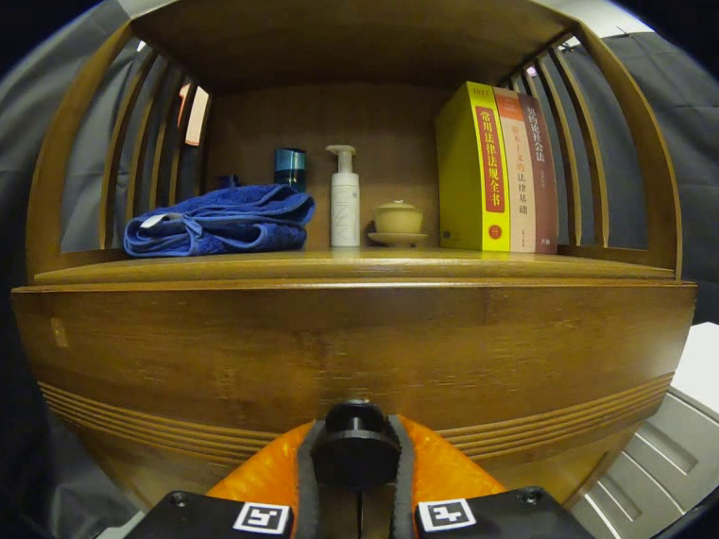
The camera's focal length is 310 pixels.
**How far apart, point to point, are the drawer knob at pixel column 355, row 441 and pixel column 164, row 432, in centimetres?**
13.3

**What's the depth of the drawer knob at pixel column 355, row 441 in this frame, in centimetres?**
10.0

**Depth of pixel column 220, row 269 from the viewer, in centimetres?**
13.5

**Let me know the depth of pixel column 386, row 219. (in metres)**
0.545

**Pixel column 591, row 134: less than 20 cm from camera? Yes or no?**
No

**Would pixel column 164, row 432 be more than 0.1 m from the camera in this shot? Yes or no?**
Yes

